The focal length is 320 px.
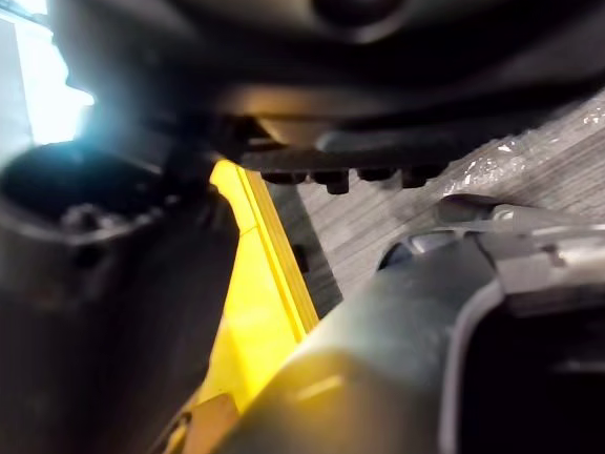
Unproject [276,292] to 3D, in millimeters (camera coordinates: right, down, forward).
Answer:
(-42, 112, 539)

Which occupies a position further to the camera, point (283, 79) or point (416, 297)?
point (416, 297)

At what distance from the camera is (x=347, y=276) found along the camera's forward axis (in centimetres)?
68.8

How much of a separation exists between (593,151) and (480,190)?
16.0 centimetres

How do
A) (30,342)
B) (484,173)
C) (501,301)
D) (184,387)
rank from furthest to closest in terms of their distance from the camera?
(484,173)
(501,301)
(184,387)
(30,342)

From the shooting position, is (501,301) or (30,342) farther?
(501,301)

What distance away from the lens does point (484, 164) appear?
0.542m

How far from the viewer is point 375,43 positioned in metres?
0.047

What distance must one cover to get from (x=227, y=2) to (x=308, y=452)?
70mm

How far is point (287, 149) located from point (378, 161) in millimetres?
22

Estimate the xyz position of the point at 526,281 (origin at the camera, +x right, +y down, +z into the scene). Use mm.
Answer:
(65, 16, 89)

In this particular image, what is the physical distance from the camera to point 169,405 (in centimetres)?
6.1

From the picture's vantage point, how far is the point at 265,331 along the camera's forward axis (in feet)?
1.787

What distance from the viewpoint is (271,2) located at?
0.042 metres

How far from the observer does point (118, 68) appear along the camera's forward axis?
0.048m

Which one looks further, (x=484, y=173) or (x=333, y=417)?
(x=484, y=173)

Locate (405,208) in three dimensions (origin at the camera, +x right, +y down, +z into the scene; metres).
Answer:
(0.204, -0.035, 0.618)

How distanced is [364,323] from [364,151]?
4.3cm

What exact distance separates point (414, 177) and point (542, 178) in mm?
528

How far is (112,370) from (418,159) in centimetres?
7.1

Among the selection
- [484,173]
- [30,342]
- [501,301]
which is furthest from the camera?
[484,173]

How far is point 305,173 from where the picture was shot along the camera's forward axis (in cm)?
10.0

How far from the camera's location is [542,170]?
0.496 m
